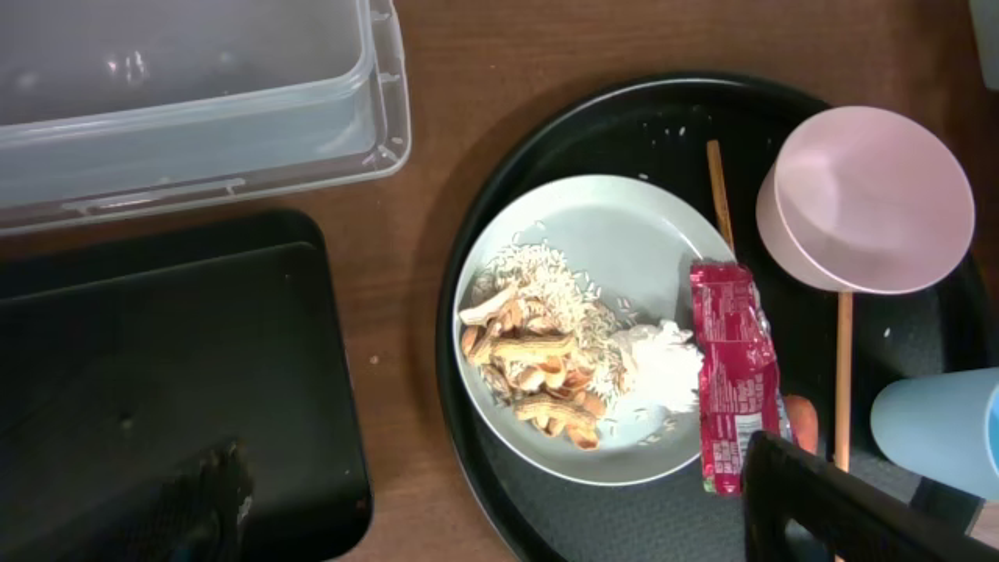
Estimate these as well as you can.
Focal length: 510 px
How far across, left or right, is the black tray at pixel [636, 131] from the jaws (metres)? right by 0.094
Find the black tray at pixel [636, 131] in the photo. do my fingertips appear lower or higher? lower
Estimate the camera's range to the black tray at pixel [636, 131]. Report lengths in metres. 0.350
